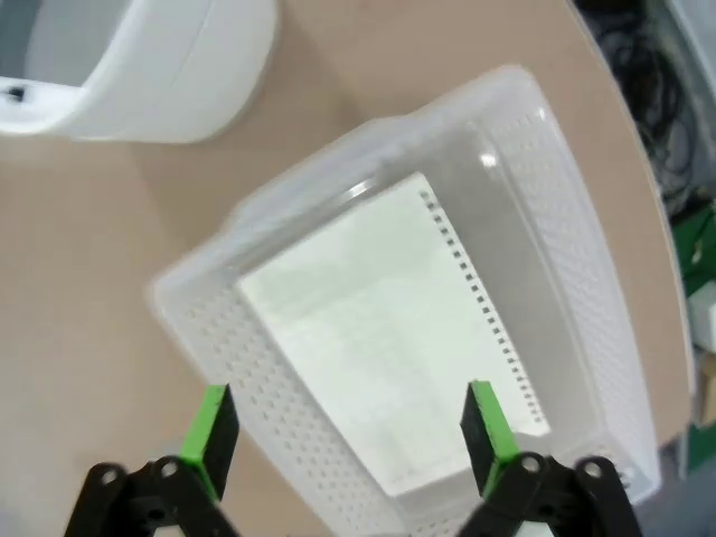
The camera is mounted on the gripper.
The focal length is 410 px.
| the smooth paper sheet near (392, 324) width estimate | 13.8 cm. |
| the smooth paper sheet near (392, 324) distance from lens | 26.2 cm. |
